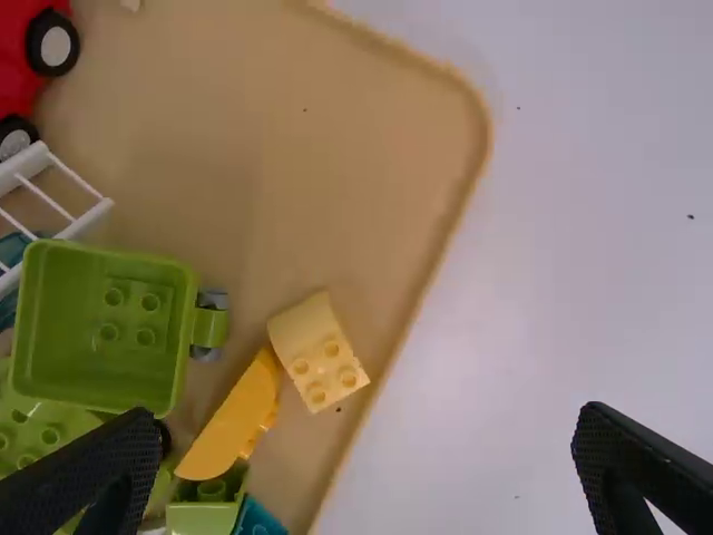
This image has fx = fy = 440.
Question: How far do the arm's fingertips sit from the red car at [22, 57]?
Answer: 211 mm

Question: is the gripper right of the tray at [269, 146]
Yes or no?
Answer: yes

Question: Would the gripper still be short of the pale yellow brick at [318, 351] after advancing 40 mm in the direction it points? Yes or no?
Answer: yes

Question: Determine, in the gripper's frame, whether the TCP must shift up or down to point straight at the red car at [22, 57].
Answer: up

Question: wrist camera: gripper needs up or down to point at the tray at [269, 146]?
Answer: up

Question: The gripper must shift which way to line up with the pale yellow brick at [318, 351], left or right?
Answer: left

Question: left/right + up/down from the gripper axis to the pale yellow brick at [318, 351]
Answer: left: 23 mm, down: 50 mm

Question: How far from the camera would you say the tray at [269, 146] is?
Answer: 213 mm

